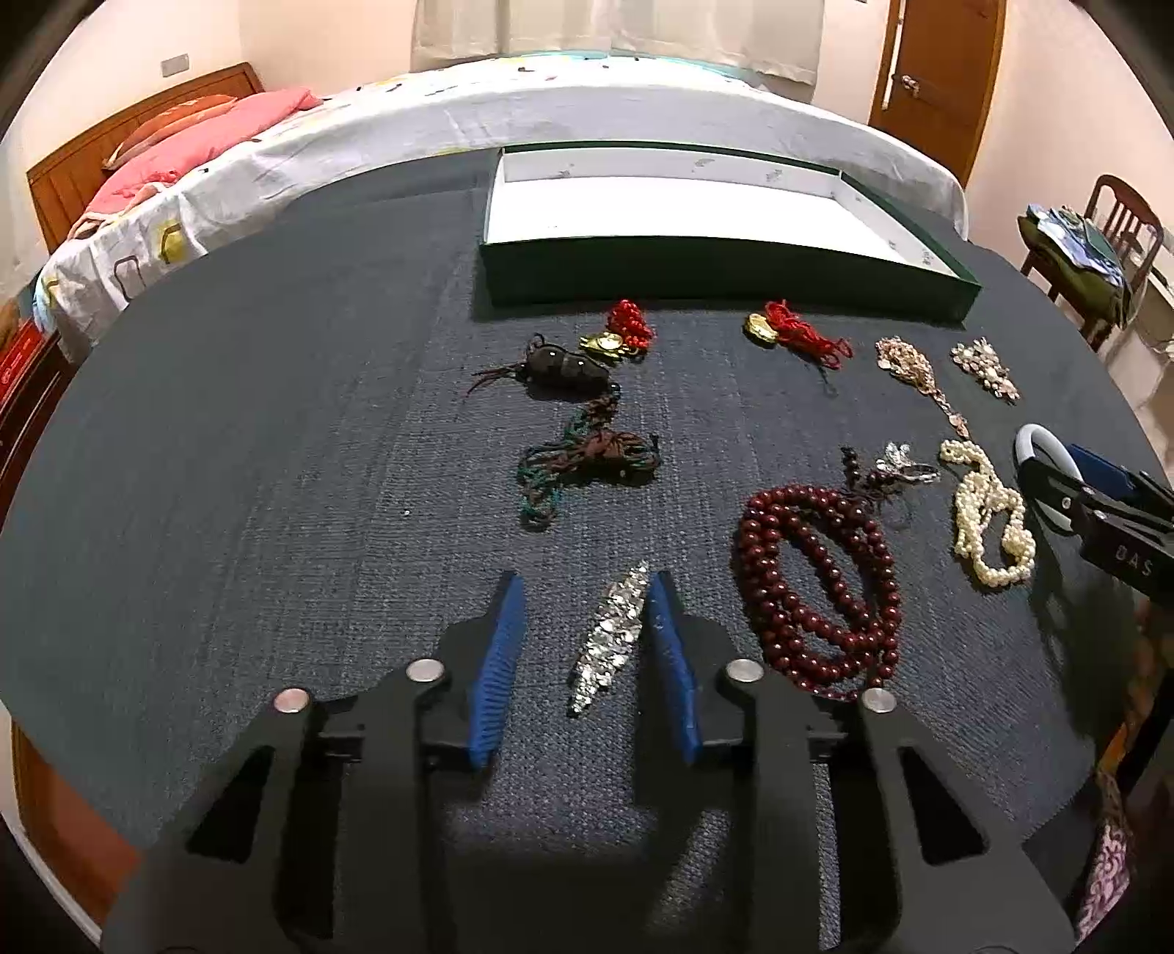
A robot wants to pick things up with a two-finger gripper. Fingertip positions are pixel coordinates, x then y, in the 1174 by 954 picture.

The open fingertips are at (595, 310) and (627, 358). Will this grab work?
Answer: No

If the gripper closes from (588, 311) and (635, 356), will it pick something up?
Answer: No

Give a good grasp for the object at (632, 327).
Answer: [[591, 364], [643, 314]]

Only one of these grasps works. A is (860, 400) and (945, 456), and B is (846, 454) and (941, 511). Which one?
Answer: B

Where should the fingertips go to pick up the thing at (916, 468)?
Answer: [[842, 489], [936, 461]]

